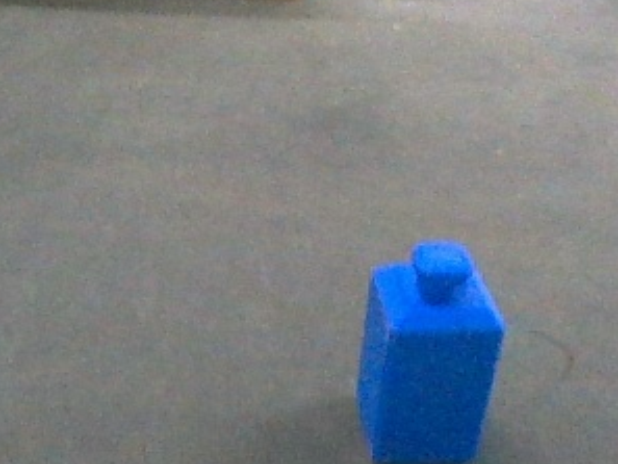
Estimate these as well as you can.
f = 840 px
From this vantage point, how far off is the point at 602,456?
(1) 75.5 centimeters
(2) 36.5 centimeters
2

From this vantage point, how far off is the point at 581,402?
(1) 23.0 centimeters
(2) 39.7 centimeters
2

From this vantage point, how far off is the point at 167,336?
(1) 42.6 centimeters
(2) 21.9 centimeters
1

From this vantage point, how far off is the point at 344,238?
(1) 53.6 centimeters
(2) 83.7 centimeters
1

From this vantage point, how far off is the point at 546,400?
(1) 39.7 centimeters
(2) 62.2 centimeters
1

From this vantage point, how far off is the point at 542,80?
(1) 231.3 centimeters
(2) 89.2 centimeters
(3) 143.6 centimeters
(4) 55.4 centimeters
2

